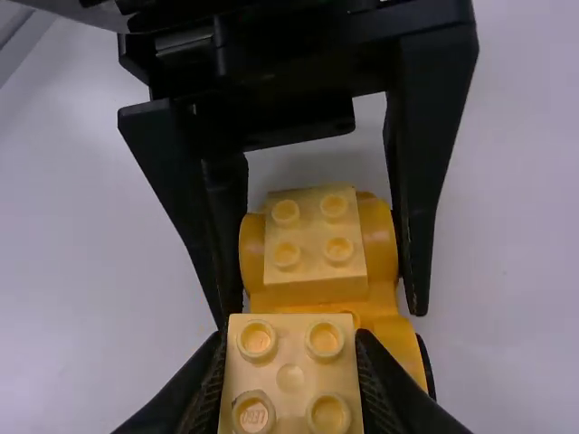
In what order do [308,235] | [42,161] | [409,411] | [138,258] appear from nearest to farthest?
[409,411] → [308,235] → [138,258] → [42,161]

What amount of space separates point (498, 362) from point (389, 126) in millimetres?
92

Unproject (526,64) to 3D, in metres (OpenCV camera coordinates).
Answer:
(0.144, -0.095, 0.213)

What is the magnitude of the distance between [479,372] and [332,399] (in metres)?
0.071

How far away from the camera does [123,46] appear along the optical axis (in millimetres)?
105

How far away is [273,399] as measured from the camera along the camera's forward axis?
0.085m

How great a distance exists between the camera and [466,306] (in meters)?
0.138

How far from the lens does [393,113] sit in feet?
0.334

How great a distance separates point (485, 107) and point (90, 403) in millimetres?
239

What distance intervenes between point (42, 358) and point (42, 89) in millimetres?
223

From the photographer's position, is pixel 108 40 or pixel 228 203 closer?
pixel 228 203

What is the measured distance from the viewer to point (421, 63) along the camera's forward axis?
8.7cm

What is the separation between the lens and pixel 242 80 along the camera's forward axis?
0.328 feet

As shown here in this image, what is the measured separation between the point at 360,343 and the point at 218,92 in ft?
0.264

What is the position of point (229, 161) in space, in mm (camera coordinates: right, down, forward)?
(-22, -22, 130)

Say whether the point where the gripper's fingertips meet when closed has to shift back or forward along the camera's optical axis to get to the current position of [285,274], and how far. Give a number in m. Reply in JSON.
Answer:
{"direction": "forward", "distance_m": 0.019}

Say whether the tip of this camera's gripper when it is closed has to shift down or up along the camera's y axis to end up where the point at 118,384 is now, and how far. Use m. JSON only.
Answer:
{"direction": "down", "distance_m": 0.030}

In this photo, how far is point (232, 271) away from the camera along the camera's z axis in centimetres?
12.4

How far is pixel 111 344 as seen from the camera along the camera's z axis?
0.149 meters

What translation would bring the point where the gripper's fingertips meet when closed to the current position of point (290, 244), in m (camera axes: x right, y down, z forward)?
(-0.001, -0.027, 0.022)

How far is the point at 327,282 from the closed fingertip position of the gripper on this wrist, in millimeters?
25

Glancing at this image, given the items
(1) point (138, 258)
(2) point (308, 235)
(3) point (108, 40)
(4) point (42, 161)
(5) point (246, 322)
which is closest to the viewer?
(5) point (246, 322)

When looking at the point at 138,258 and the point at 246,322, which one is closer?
the point at 246,322

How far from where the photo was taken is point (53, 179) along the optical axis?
0.214 metres

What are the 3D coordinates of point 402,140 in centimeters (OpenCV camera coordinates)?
(3.0, -2.2, 9.6)

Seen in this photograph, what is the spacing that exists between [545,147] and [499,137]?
21 mm
